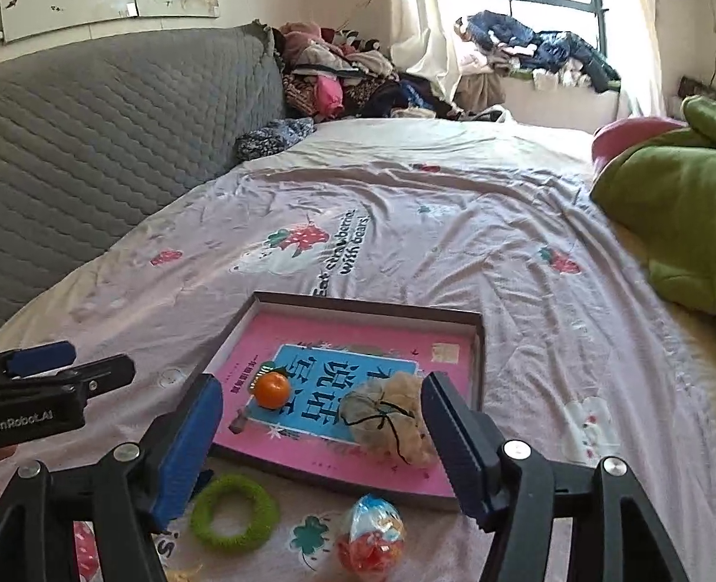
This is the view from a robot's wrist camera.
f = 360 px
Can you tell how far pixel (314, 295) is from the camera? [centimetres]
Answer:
46.7 cm
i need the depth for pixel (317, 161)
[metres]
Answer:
1.077 m
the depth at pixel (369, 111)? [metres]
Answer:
1.725 m
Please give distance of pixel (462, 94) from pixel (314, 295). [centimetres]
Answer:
234.1 cm
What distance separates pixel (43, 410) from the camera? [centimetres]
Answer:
10.7 cm
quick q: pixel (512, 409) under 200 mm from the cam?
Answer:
no
